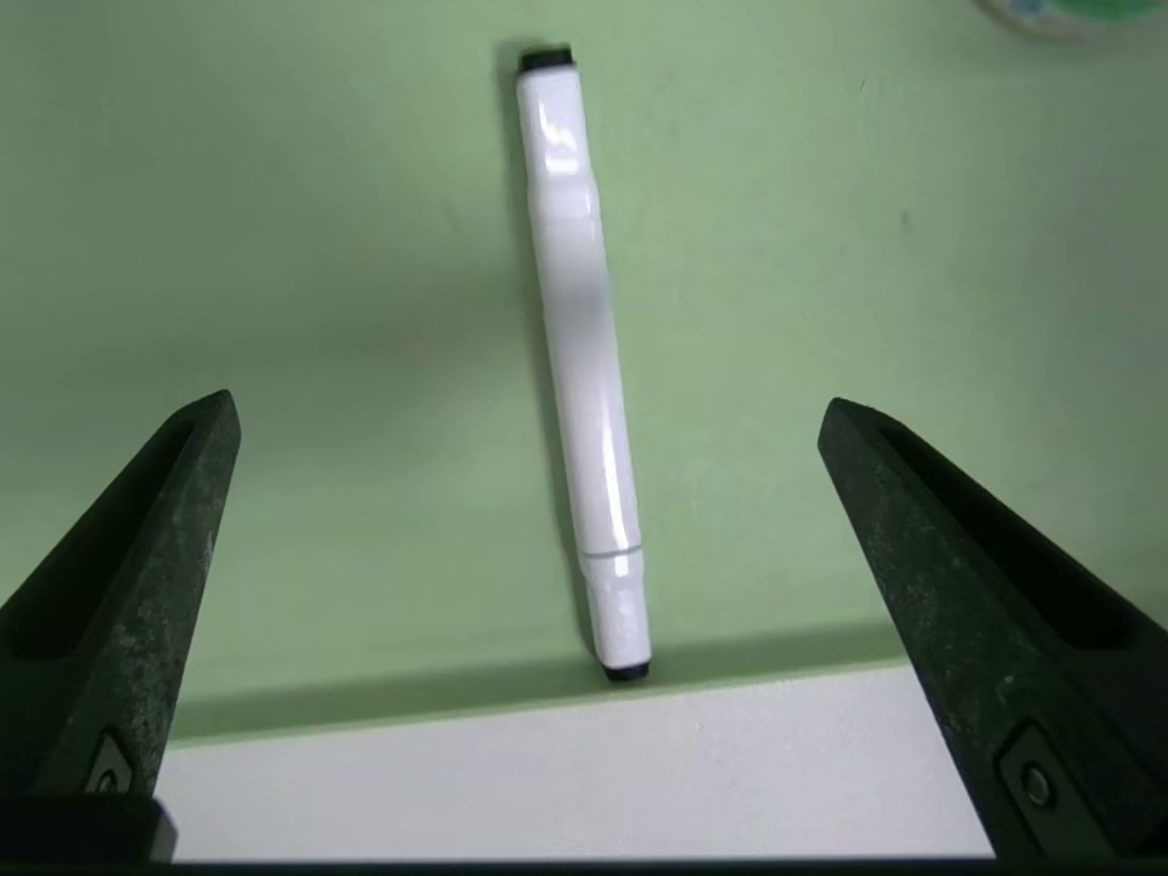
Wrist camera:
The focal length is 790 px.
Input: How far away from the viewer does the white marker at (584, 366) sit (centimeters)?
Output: Around 18.2 centimeters.
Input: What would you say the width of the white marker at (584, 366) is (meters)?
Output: Probably around 0.016 meters.
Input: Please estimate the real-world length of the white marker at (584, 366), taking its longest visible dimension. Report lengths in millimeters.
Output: I'd guess 151 millimeters.
